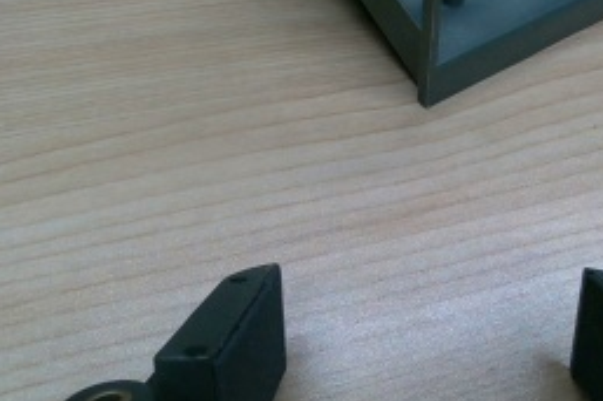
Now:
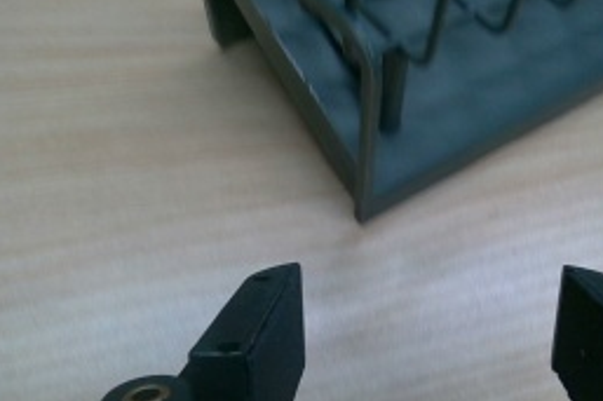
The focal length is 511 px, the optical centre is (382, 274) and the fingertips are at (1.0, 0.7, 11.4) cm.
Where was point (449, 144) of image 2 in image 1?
[519, 16]
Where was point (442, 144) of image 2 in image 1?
[512, 16]
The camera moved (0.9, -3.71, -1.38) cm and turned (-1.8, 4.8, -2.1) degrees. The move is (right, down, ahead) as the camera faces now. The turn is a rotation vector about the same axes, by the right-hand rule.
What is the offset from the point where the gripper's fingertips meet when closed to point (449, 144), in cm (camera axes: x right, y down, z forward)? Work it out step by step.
In image 1: (519, 16)
Lens distortion: small
Corrected for the turn = (519, 16) rotated by (1.8, -4.8, 2.1) degrees = (485, 5)
Parallax in y = 5 - 144 = -139 px
Pixels from centre = 5 - 274 = -269 px
Depth = (focal length * move down - pixels from centre * move ahead) / parallax = (511 * (-3.71) - (-269) * (-1.38)) / (-139) = (-1895.81 - 371.22) / (-139) = -2267.03 / (-139) = 16.3 cm
Right of the camera = (x - centre x) * depth / focal length = (449 - 382) * 16.3 / 511 = 2.1 cm
Down from the camera = (y - centre y) * depth / focal length = (144 - 274) * 16.3 / 511 = -4.1 cm
Offset = (right, down, depth) - fingertips = (2.1, -4.1, 16.3) - (1.0, 0.7, 11.4) = (1.1, -4.8, 4.9) cm
If I closed now, would that point be between the fingertips? no
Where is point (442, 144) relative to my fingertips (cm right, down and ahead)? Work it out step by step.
In image 1: (512, 16)
Lens distortion: small
Corrected for the turn = (512, 16) rotated by (1.8, -4.8, 2.1) degrees = (479, 5)
Parallax in y = 5 - 144 = -139 px
Pixels from centre = 5 - 274 = -269 px
Depth = (focal length * move down - pixels from centre * move ahead) / parallax = (511 * (-3.71) - (-269) * (-1.38)) / (-139) = (-1895.81 - 371.22) / (-139) = -2267.03 / (-139) = 16.3 cm
Right of the camera = (x - centre x) * depth / focal length = (442 - 382) * 16.3 / 511 = 1.9 cm
Down from the camera = (y - centre y) * depth / focal length = (144 - 274) * 16.3 / 511 = -4.1 cm
Offset = (right, down, depth) - fingertips = (1.9, -4.1, 16.3) - (1.0, 0.7, 11.4) = (0.9, -4.8, 4.9) cm
If I closed now, would that point be between the fingertips? no
